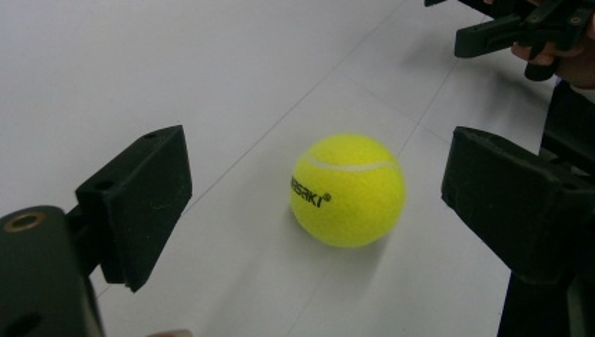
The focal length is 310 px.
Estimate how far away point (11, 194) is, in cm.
17.3
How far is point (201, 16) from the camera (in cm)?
28.8
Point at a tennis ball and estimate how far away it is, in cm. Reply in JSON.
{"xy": [348, 184], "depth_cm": 15.2}
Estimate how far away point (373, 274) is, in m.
0.20
